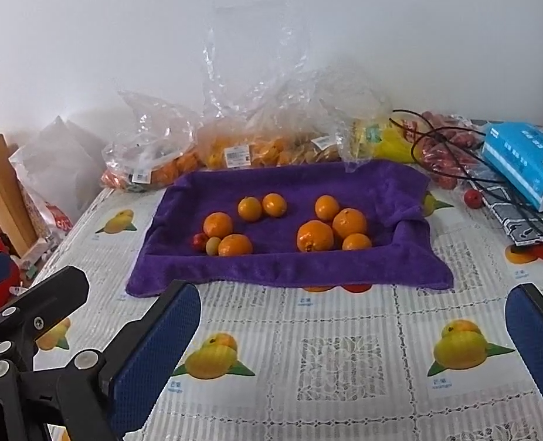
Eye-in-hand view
Operator: How far is it from the surface at (183, 217) over to the surface at (115, 275)? Tell me briefly.
Robot: approx 13.8 centimetres
Operator: What's the camera's distance to the surface at (115, 275)? Answer in a sentence.
Robot: That's 48.7 centimetres.
Operator: Where along the depth axis is the surface at (192, 297), counting from the camera? Tell me briefly.
Robot: 11.8 centimetres, roughly.
Operator: Compute the depth of the surface at (214, 74) in camera coordinates. Answer in a sentence.
Robot: Its depth is about 47.1 centimetres.
